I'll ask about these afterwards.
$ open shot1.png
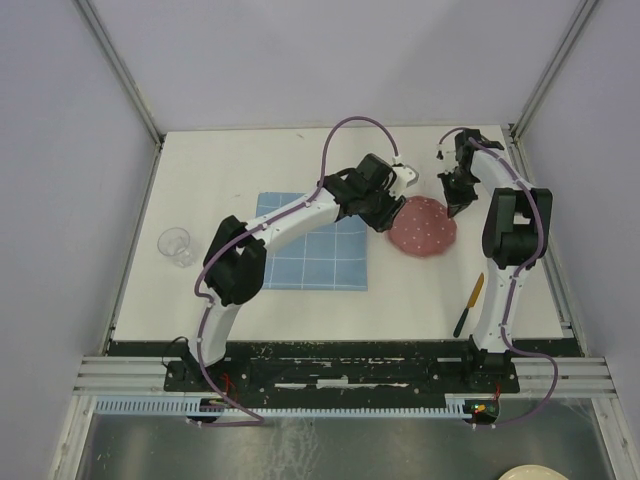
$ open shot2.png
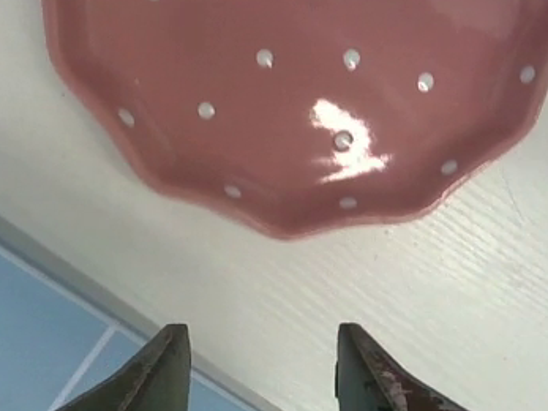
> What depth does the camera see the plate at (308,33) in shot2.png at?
23.9 centimeters
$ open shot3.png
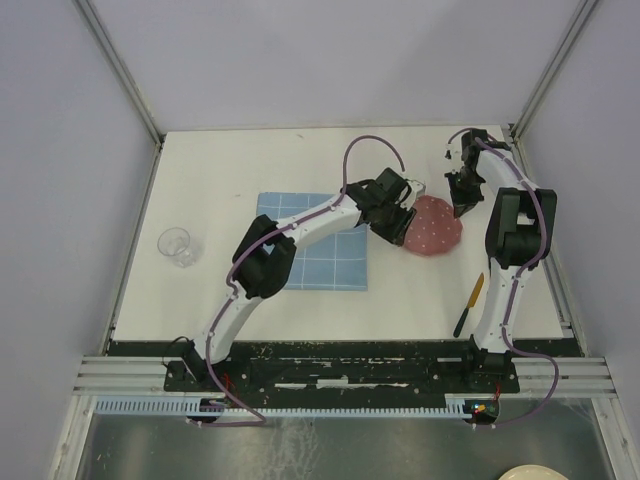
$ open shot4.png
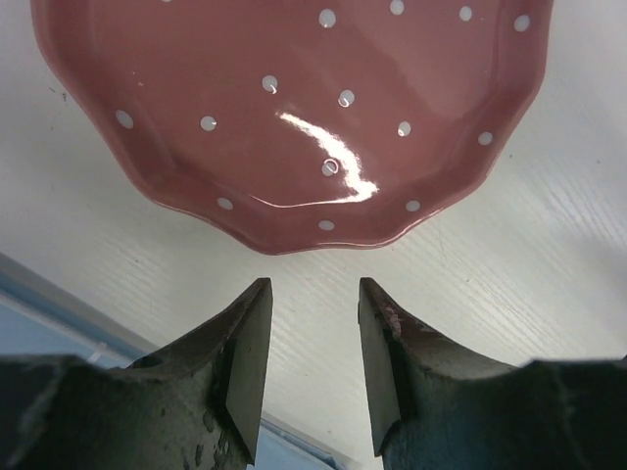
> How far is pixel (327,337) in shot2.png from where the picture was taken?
24.9 centimeters
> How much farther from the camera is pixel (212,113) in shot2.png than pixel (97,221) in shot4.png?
8.4 centimeters
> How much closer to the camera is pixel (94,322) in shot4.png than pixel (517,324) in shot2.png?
9.5 centimeters
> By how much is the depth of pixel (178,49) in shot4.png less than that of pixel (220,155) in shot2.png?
9.4 centimeters
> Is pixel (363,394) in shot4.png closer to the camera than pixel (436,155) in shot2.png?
yep
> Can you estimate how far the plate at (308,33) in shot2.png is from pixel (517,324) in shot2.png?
14.8 centimeters
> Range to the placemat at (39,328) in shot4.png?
15.8 centimeters
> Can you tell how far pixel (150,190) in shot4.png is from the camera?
14.6 centimeters
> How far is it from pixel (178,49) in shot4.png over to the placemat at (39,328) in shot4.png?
12.8 centimeters
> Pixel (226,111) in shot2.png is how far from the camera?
23.8 centimeters
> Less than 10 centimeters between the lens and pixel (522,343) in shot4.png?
nope
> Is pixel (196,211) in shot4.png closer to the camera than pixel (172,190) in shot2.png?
yep
